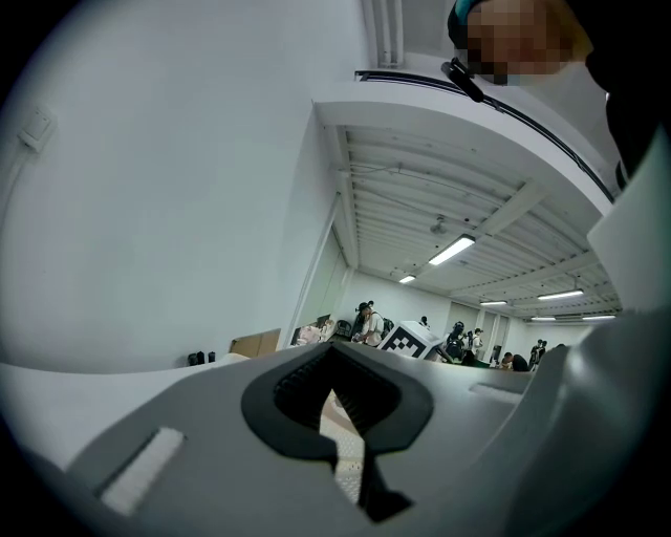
The distance from the camera to the spot at (251,181) is 0.67 m.
The segment joining the spot at (251,181) and the spot at (374,246) has a length of 3.46 m.
Between the spot at (374,246) and the spot at (281,134), the greater distance from the camera belongs to the spot at (374,246).
